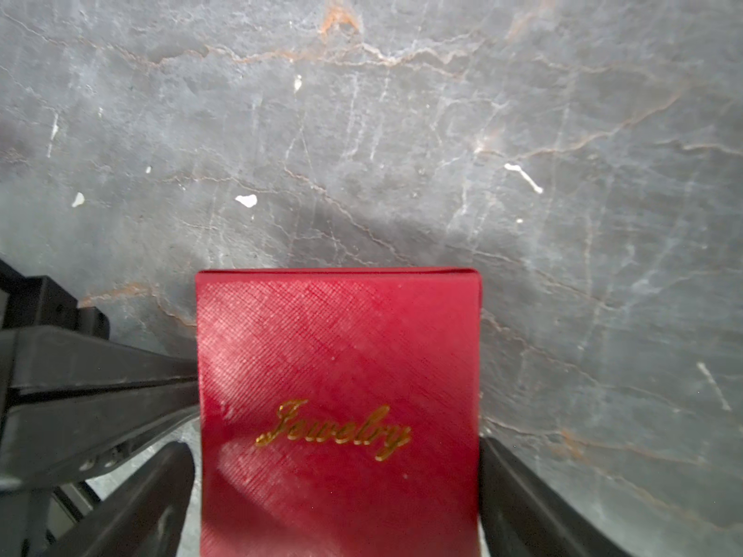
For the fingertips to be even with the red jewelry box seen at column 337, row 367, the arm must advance 7 millimetres.
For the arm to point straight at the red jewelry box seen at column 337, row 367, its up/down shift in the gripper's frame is 26 millimetres up.
